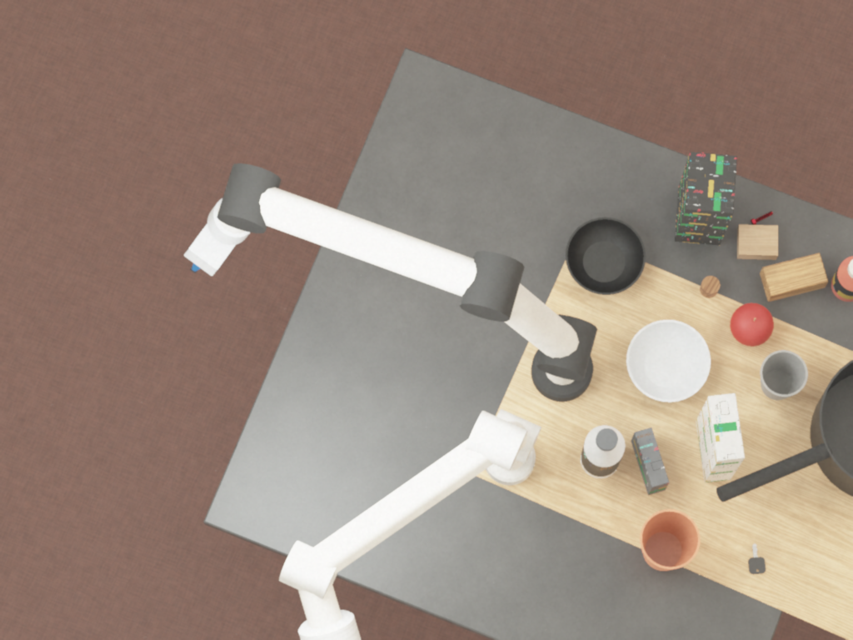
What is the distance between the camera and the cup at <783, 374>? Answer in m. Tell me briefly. The cup at <783, 374> is at a depth of 3.76 m.
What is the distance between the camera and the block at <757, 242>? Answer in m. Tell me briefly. The block at <757, 242> is at a depth of 3.79 m.
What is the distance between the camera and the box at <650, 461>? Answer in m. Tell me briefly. The box at <650, 461> is at a depth of 3.67 m.
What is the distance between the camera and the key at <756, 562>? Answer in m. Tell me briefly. The key at <756, 562> is at a depth of 3.70 m.
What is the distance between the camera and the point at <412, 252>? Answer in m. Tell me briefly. The point at <412, 252> is at a depth of 3.39 m.
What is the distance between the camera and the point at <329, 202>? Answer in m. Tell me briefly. The point at <329, 202> is at a depth of 4.63 m.
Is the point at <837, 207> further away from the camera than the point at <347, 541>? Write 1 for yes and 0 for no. 1
